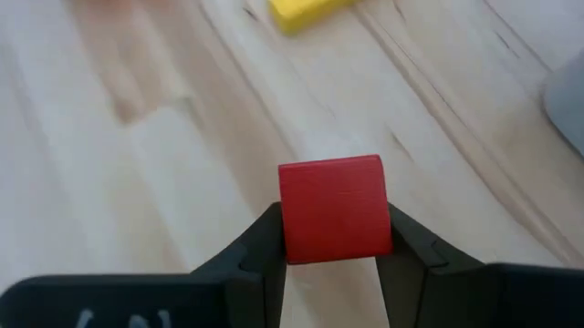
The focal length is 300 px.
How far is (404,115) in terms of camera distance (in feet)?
0.53

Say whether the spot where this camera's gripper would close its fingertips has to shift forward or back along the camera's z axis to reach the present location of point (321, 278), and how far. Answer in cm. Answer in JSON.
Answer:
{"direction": "forward", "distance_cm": 3.6}

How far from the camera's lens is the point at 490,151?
154 mm

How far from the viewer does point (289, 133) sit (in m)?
0.17

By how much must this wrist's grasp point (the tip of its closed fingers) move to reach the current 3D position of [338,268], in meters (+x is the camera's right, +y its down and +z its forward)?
(0.010, 0.032, 0.037)

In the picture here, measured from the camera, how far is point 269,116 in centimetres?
16.8

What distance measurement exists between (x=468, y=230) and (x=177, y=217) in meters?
0.15

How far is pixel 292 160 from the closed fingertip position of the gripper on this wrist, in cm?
5.7

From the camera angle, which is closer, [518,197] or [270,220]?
[270,220]

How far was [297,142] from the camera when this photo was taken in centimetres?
16.3

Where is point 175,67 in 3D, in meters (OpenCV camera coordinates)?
(-0.073, -0.060, 0.180)

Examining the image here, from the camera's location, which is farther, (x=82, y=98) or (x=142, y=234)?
(x=82, y=98)

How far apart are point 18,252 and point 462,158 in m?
0.24

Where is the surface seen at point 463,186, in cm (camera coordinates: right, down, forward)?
(8.6, 1.0, 15.1)

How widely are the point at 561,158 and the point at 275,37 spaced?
0.557 ft

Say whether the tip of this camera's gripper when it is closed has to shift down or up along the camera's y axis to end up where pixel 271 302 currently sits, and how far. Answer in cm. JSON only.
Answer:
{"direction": "down", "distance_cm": 1.8}

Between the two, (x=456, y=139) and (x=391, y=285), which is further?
(x=456, y=139)

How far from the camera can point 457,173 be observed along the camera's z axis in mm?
153

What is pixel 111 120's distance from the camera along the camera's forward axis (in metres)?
0.17

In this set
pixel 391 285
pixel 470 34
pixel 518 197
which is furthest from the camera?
pixel 470 34

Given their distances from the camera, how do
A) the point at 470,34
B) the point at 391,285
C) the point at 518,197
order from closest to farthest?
the point at 391,285
the point at 518,197
the point at 470,34

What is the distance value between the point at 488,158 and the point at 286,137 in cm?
10.7

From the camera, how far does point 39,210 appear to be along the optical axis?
0.16m

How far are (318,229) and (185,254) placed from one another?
3.88 inches

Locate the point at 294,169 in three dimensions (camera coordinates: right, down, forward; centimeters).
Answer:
(0.0, 0.1, 8.5)

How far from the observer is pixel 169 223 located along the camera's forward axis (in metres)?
0.16

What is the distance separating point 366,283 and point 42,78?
229mm
